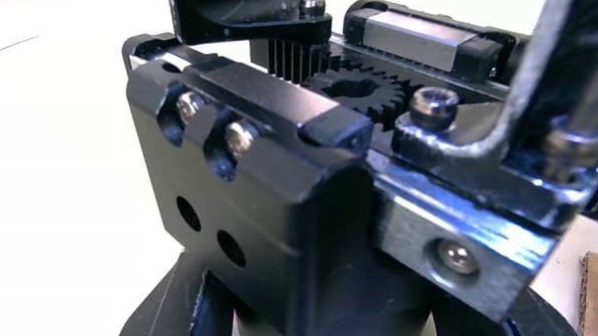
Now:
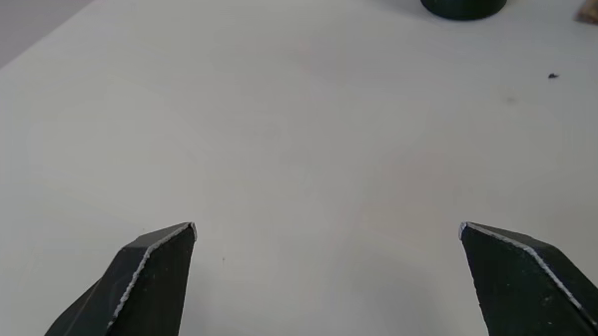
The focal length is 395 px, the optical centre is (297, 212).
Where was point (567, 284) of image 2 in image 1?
on the gripper
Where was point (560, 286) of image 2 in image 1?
on the gripper
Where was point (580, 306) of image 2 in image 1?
on the gripper
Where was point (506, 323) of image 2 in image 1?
on the gripper
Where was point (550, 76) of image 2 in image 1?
out of view
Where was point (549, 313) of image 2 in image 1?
on the gripper
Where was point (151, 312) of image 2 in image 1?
on the gripper
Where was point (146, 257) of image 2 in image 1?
on the gripper
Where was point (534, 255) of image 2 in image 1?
on the gripper
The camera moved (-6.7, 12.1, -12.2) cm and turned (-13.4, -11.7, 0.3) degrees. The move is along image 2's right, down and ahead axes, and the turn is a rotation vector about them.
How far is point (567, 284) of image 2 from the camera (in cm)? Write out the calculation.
Match in image 1: it moves with the camera, so can't triangulate
Depth ~ 6.6 cm
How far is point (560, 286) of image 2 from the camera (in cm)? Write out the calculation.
Match in image 1: it moves with the camera, so can't triangulate
Depth ~ 6.6 cm
